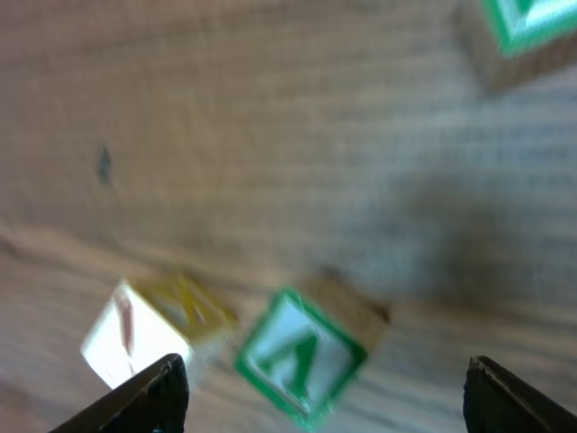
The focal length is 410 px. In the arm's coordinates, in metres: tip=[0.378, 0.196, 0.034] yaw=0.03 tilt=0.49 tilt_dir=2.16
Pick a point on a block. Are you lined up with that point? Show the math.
Block: at (162, 318)
Where the gripper would land: (334, 363)
Error right in the picture ~ -0.053 m
Error up in the picture ~ 0.007 m
Picture right, in the arm's axes = (cos(yaw), sin(yaw)) = (cos(0.03), sin(0.03)) = (1.000, 0.030)
Picture up, in the arm's axes = (-sin(yaw), cos(yaw)) = (-0.030, 1.000)
Move = error right * picture right + error up * picture up = -0.053 * (1.000, 0.030) + 0.007 * (-0.030, 1.000) = (-0.053, 0.005) m
Target = tip + move = (0.378, 0.196) + (-0.053, 0.005) = (0.325, 0.201) m
Length of the move = sqrt((-0.053)**2 + 0.005**2) = 0.053 m
Lined up (within 0.02 m)? 0.053 >= 0.02, so no
